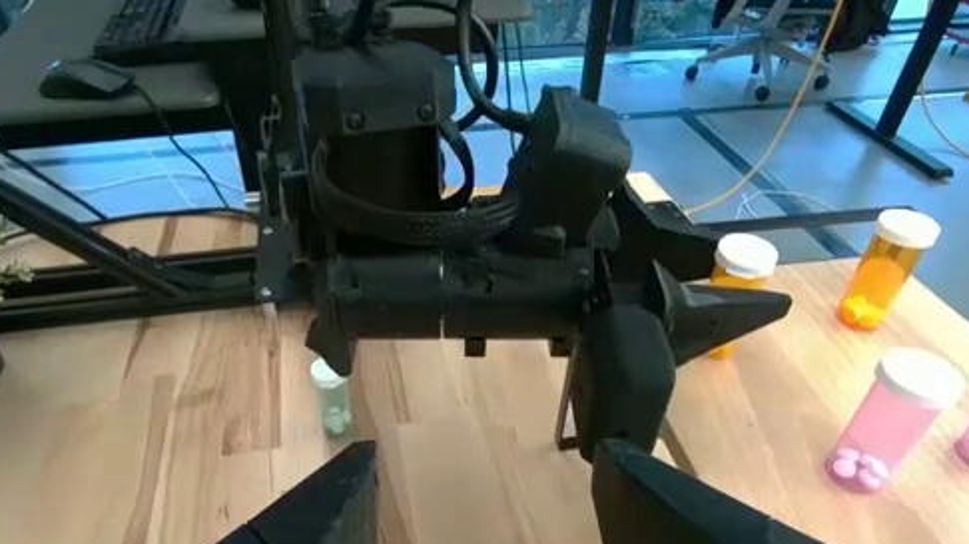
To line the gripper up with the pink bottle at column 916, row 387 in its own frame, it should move 16.7 cm right and 3.9 cm down.
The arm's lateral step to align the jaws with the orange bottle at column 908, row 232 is 22.1 cm right.
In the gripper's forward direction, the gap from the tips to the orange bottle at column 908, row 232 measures 22.1 cm.
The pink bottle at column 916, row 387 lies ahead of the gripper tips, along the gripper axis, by 12.2 cm.
